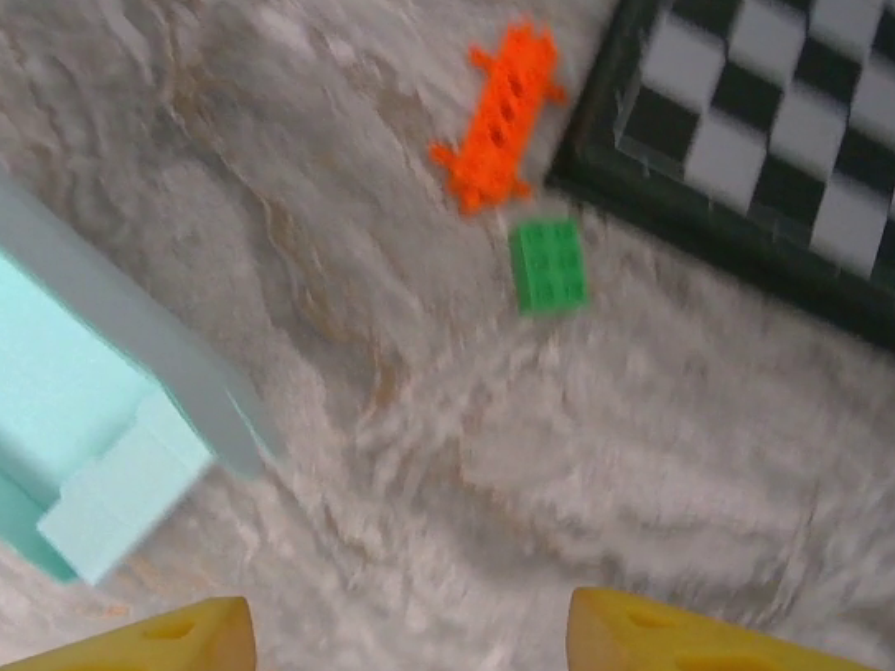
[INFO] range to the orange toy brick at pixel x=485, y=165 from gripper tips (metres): 0.289
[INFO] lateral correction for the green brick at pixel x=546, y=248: right
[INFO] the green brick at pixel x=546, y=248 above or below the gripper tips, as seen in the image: above
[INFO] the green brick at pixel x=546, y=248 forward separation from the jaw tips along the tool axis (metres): 0.265
